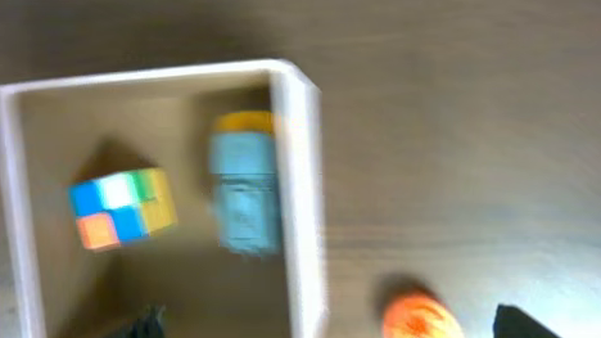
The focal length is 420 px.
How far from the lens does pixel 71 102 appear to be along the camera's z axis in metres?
0.321

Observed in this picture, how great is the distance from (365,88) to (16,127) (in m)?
0.245

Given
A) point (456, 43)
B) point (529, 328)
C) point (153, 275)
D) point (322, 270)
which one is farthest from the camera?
point (153, 275)

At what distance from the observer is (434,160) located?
0.325 meters

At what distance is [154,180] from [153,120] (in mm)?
54

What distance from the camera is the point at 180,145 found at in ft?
1.172

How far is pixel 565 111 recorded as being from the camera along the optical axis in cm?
30.7

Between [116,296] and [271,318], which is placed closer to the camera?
[271,318]

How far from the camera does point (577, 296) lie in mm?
313

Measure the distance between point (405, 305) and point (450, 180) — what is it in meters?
0.104

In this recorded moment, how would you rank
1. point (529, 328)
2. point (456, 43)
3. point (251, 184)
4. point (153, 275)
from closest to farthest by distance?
point (529, 328) → point (251, 184) → point (456, 43) → point (153, 275)

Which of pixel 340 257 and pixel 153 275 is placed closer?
pixel 340 257

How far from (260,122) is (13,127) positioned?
15.8cm

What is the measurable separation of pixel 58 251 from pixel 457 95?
318mm

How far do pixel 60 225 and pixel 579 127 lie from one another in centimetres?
39.3

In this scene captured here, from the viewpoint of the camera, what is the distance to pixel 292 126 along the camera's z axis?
24.9 centimetres

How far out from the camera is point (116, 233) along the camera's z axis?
31.5cm

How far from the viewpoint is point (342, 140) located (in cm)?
33.7

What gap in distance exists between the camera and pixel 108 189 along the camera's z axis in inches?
12.37

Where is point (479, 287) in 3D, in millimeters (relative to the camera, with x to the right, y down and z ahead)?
(144, 95, 325)

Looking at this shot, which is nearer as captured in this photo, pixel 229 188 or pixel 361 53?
pixel 229 188

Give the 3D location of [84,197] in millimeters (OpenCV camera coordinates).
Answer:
(-161, 21, 317)

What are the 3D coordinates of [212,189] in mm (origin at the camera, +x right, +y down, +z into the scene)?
(-74, 17, 355)
